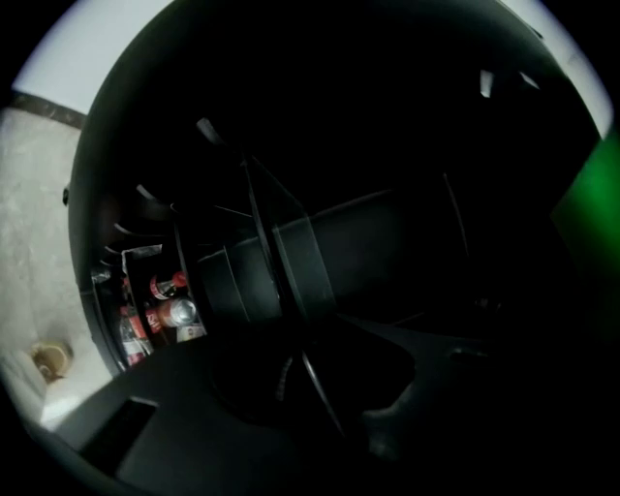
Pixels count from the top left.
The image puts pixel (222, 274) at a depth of 32.1 cm.
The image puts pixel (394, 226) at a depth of 26.3 cm.
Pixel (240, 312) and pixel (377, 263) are 32.8 cm apart.
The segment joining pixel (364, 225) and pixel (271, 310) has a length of 26.8 cm.
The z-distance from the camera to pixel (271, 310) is 30.4 cm.
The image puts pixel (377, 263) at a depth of 27.1 cm.
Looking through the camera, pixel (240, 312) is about 31.6 cm away.
